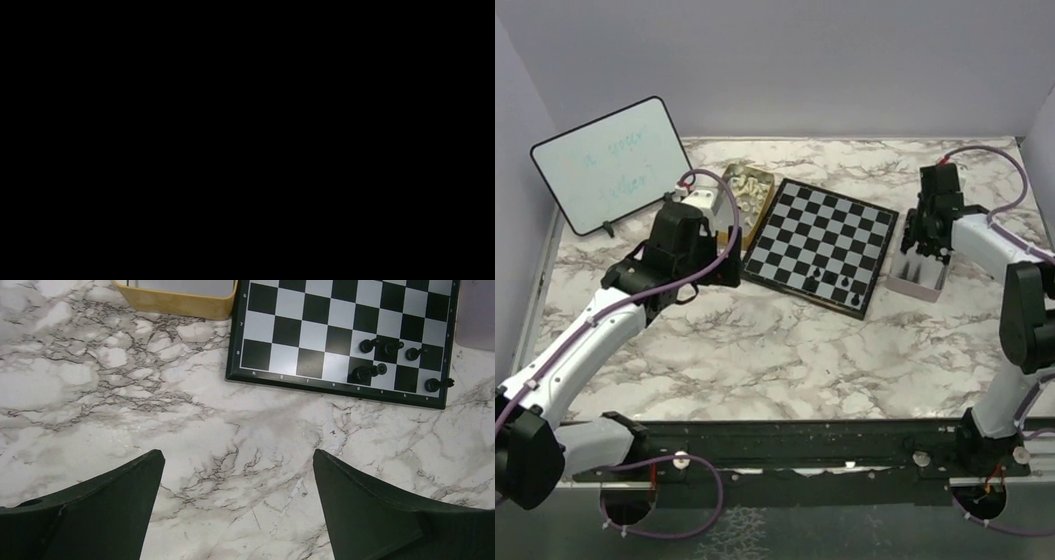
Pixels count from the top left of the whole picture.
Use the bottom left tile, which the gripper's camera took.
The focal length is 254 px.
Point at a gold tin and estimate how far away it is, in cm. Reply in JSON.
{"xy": [176, 304], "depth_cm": 25.5}
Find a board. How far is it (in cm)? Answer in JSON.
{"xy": [345, 338], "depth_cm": 29.5}
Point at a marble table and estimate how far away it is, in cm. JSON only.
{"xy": [117, 396], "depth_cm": 27.5}
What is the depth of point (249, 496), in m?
0.300
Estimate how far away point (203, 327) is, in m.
0.287
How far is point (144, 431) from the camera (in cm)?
28.0
